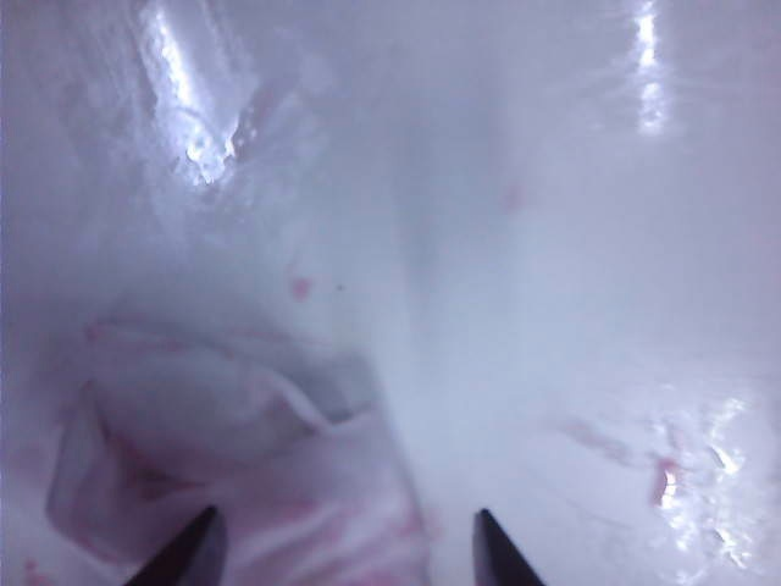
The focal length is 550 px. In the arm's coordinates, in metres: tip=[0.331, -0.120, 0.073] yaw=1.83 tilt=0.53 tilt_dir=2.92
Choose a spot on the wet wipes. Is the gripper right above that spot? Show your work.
Wet wipes: at (233, 464)
Going straight down, the gripper lands at: (312, 429)
Offset right in the picture ≈ -0.020 m
Offset up in the picture ≈ -0.008 m
Picture right, in the arm's axes = (cos(yaw), sin(yaw)) = (cos(1.83), sin(1.83)) = (-0.256, 0.967)
Picture up, in the arm's axes = (-sin(yaw), cos(yaw)) = (-0.967, -0.256)
Move = offset right · picture right + offset up · picture up = -0.020 · (-0.256, 0.967) + (-0.008) · (-0.967, -0.256) = (0.013, -0.017) m
New position = tip + move = (0.331, -0.120) + (0.013, -0.017) = (0.344, -0.137) m
Length of the move = √(0.013² + (-0.017)²) = 0.021 m
Lined up (within 0.02 m)? 0.021 ≥ 0.02, so no
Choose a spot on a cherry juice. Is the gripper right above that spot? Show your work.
Cherry juice: at (299, 289)
Going straight down, the gripper lands at: (312, 429)
Offset right in the picture ≈ -0.005 m
Offset up in the picture ≈ 0.036 m
Picture right, in the arm's axes = (cos(yaw), sin(yaw)) = (cos(1.83), sin(1.83)) = (-0.256, 0.967)
Picture up, in the arm's axes = (-sin(yaw), cos(yaw)) = (-0.967, -0.256)
Move = offset right · picture right + offset up · picture up = -0.005 · (-0.256, 0.967) + 0.036 · (-0.967, -0.256) = (-0.034, -0.014) m
New position = tip + move = (0.331, -0.120) + (-0.034, -0.014) = (0.297, -0.134) m
Length of the move = √((-0.034)² + (-0.014)²) = 0.037 m
Lined up (within 0.02 m)? 0.037 ≥ 0.02, so no
